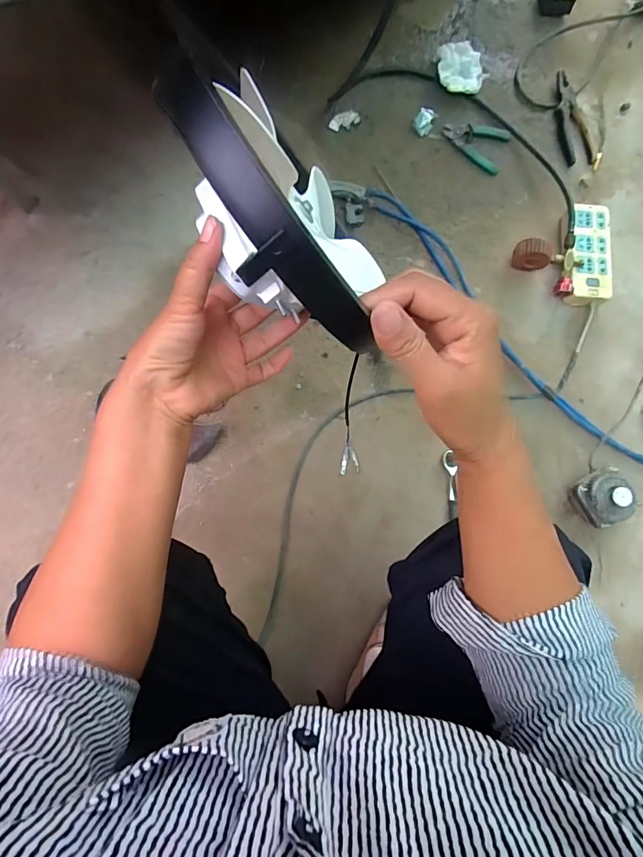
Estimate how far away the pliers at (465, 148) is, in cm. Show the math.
Edge pixels: (442, 135), (511, 135)
Physical size parallel to the image plane ≈ 13.2 cm
Apparent size = 511 - 442 = 69 px
Focal length ≈ 440 px
Distance = focal length * physical size / apparent size = 440 * 13.2 / 69 = 84.2 cm
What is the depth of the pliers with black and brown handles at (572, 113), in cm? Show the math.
Edge pixels: (562, 70), (591, 167)
Physical size parallel to the image plane ≈ 19.7 cm
Apparent size = sqrt((591 - 562)^2 + (167 - 70)^2) = 101 px
Distance = focal length * physical size / apparent size = 440 * 19.7 / 101 = 85.8 cm
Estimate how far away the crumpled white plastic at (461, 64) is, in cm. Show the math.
Edge pixels: (465, 40), (465, 94)
Physical size parallel to the image plane ≈ 10.4 cm
Apparent size = 94 - 40 = 54 px
Distance = focal length * physical size / apparent size = 440 * 10.4 / 54 = 84.7 cm
